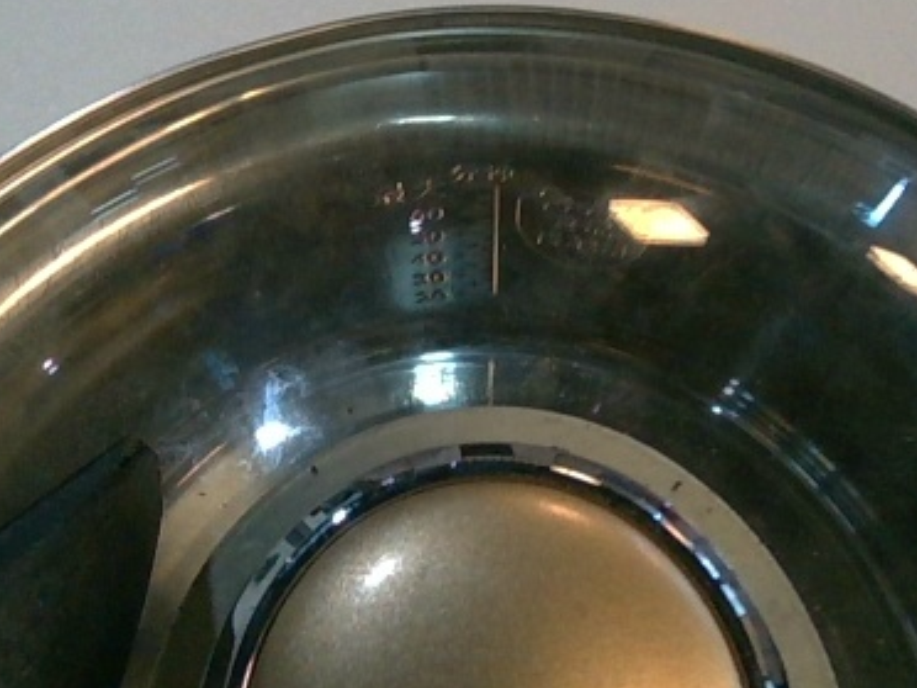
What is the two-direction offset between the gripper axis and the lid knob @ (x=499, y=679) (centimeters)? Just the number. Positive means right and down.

(-0.7, 0.3)

